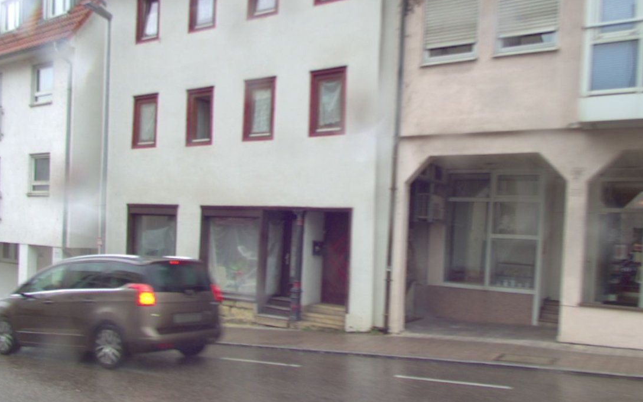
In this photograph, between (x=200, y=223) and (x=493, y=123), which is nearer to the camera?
(x=493, y=123)

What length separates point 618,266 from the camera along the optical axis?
1395 cm

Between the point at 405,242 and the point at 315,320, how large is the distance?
270 centimetres

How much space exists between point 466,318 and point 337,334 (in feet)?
9.97

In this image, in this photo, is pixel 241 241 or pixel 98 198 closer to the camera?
pixel 241 241

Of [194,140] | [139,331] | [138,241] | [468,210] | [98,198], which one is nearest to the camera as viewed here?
[139,331]

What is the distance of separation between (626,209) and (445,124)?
471 centimetres

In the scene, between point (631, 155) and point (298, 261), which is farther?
point (298, 261)

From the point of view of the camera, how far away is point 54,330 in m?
8.70

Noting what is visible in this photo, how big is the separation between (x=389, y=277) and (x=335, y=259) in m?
2.25

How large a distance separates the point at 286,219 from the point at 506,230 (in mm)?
5043

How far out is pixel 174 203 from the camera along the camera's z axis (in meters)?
14.8

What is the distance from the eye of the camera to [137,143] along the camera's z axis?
15.9 metres

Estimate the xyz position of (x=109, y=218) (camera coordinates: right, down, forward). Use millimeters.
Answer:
(-5830, 468, 16102)

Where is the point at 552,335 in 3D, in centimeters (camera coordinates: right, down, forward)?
(418, 237, 1061)

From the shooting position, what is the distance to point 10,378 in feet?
60.8

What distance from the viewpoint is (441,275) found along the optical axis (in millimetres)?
13315

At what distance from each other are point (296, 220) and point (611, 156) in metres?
6.93

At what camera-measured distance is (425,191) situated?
13.7 m

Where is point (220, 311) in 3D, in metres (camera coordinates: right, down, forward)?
(-1.37, 1.45, 7.88)

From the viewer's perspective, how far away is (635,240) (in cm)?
1520

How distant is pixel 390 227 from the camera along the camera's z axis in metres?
11.7

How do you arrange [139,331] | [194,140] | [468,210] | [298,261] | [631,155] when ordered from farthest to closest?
1. [194,140]
2. [468,210]
3. [298,261]
4. [631,155]
5. [139,331]
